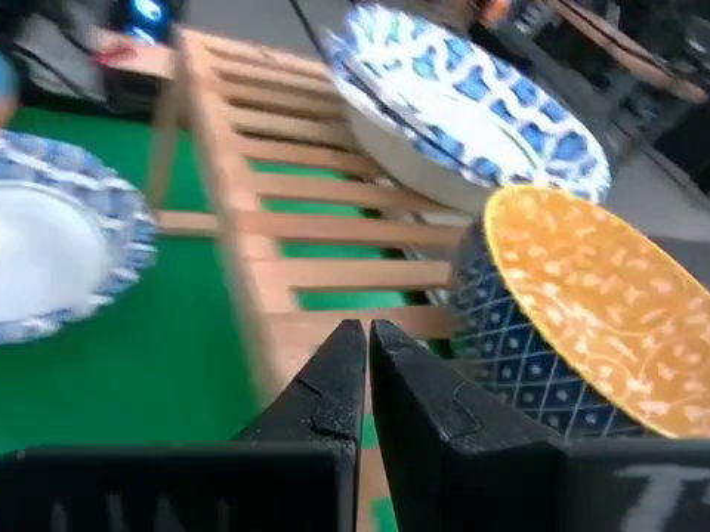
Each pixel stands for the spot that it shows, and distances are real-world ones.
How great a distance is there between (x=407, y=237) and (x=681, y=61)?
333.2 centimetres

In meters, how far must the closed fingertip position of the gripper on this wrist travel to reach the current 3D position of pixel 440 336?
0.10

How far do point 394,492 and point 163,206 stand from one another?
1.291 feet

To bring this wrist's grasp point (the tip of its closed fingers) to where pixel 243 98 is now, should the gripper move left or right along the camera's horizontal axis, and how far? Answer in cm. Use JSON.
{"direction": "left", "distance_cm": 6.9}

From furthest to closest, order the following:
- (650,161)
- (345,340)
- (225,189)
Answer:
(650,161) → (225,189) → (345,340)

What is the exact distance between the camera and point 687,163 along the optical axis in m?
3.83

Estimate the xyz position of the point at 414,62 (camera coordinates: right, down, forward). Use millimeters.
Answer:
(41, -139, 332)

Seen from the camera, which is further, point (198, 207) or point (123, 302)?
point (198, 207)

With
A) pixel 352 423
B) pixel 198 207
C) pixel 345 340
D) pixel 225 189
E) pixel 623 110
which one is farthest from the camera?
pixel 623 110

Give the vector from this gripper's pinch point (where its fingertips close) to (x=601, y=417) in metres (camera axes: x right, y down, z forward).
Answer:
(0.074, 0.030, 0.047)

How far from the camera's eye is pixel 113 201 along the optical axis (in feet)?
1.18

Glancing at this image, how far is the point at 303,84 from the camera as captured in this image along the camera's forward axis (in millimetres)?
314

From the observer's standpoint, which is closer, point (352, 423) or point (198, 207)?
point (352, 423)

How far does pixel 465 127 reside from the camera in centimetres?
32.8

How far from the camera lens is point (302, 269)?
7.76 inches

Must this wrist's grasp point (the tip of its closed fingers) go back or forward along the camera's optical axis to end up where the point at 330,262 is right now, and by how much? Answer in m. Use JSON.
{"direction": "forward", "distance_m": 0.097}

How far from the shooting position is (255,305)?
0.18 meters

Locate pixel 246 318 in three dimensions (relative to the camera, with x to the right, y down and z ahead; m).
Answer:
(-0.042, 0.020, 0.182)

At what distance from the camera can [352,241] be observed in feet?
0.74

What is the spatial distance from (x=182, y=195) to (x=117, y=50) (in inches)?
8.78

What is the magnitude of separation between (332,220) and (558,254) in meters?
0.11

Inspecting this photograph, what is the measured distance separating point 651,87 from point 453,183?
327.6 cm

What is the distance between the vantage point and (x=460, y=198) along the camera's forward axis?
0.867ft

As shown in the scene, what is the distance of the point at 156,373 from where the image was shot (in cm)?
31.6

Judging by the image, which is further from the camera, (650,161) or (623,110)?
(650,161)

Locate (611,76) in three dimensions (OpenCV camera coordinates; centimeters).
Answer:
(149.2, -110.8, 286.0)

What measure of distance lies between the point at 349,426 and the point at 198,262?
36.1 centimetres
